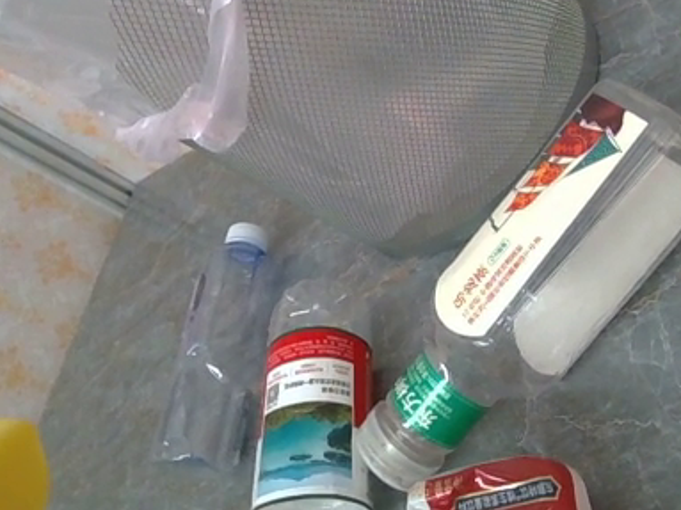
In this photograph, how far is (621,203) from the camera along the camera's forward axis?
272mm

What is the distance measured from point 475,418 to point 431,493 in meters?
0.07

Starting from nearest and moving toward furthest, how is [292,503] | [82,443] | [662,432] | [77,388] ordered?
[662,432] < [292,503] < [82,443] < [77,388]

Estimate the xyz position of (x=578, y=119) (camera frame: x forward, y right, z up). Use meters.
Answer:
(0.290, 0.103, 0.058)

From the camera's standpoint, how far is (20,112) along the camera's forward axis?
85.9 cm

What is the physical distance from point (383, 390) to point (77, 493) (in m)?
0.35

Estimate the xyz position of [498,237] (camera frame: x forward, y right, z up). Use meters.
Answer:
(0.296, 0.068, 0.008)

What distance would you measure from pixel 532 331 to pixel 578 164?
72 millimetres

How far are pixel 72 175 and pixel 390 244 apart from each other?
0.62 meters

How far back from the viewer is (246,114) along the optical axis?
0.31 meters

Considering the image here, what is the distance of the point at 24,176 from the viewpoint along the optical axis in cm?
89.0

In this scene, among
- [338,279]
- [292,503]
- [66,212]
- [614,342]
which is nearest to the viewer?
[614,342]

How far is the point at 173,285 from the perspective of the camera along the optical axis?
0.68 m

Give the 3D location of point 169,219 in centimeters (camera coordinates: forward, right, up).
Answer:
(76.7, -18.4, 4.0)

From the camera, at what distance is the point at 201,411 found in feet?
1.57

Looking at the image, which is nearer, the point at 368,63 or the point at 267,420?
the point at 368,63

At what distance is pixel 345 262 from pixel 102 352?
0.35 metres

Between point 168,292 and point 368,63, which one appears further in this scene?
point 168,292

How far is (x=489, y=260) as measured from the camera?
0.29 m

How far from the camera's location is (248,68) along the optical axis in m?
0.29

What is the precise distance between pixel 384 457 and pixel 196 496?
218mm

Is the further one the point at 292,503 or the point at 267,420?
the point at 267,420

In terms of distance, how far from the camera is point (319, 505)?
0.33m
